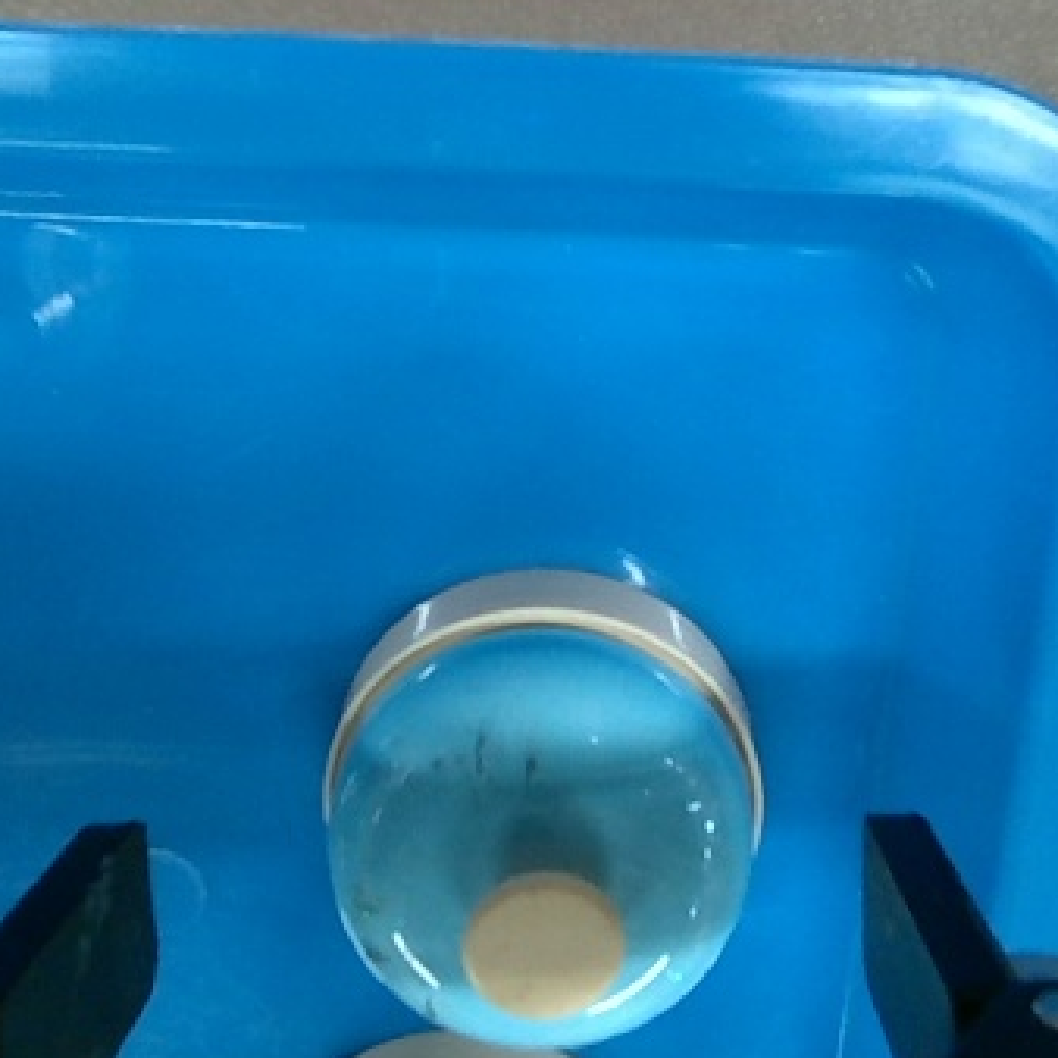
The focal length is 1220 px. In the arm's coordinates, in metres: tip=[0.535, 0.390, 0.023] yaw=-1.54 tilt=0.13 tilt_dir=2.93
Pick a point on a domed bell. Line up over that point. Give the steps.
Domed bell: at (543, 799)
Spot straight below the gripper: (506, 840)
Error right in the picture ≈ 0.005 m
Error up in the picture ≈ 0.013 m
Picture right, in the arm's axes = (cos(yaw), sin(yaw)) = (cos(-1.54), sin(-1.54)) = (0.031, -1.000)
Picture up, in the arm's axes = (-sin(yaw), cos(yaw)) = (1.000, 0.031)
Move = error right × picture right + error up × picture up = 0.005 × (0.031, -1.000) + 0.013 × (1.000, 0.031) = (0.013, -0.005) m
Goal = tip + move = (0.535, 0.390) + (0.013, -0.005) = (0.548, 0.385) m
Length of the move = √(0.013² + (-0.005)²) = 0.014 m
Lined up before the move (within 0.02 m)? 0.014 < 0.02, so yes
